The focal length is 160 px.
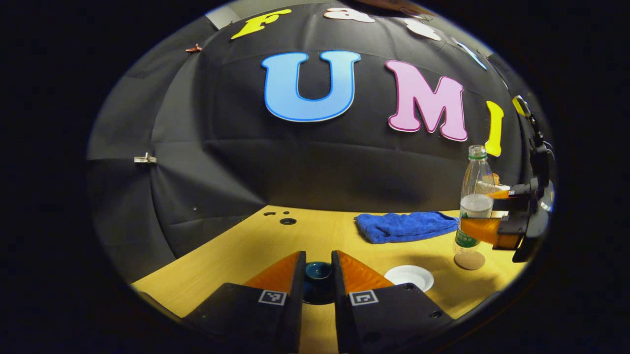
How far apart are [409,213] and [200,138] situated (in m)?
0.862

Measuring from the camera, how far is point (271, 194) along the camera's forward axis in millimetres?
601

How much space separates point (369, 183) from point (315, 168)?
190 millimetres

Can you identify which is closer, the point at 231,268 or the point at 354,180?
the point at 231,268

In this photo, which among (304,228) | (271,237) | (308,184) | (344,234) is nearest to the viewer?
(271,237)

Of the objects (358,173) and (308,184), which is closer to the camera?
(358,173)

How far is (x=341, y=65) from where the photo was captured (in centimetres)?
37.0

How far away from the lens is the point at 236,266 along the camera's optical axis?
0.744 feet

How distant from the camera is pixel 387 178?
48.3cm

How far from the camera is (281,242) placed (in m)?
0.355

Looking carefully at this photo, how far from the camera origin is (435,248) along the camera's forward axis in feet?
0.858

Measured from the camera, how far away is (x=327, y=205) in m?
0.586

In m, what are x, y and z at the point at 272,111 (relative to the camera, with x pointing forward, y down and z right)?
(0.429, -0.237, -0.128)

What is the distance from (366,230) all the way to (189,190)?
2.017ft

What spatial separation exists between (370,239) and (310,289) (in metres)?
0.307

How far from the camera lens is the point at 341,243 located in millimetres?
363

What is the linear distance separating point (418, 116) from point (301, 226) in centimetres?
54.1

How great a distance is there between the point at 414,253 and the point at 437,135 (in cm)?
41.7

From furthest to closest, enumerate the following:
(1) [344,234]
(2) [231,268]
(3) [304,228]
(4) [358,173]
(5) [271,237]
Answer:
(4) [358,173] > (3) [304,228] > (1) [344,234] > (5) [271,237] > (2) [231,268]

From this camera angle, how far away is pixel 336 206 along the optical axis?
0.581m

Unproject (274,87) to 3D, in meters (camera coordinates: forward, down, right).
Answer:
(0.408, -0.330, -0.124)

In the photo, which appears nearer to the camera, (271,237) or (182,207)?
(271,237)

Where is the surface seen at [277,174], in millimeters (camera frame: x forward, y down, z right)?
(546, -19, -129)
